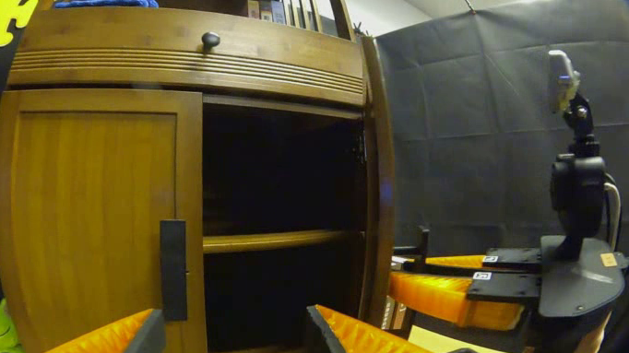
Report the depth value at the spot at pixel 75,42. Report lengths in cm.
25.7 cm.
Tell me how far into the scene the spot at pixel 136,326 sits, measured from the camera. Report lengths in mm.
107 mm.
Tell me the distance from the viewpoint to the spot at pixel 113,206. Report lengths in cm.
29.1 cm.
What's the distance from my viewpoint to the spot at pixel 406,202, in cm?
125.2 cm.
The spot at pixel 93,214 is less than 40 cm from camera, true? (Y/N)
Y.
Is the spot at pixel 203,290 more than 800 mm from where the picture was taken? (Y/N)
N.
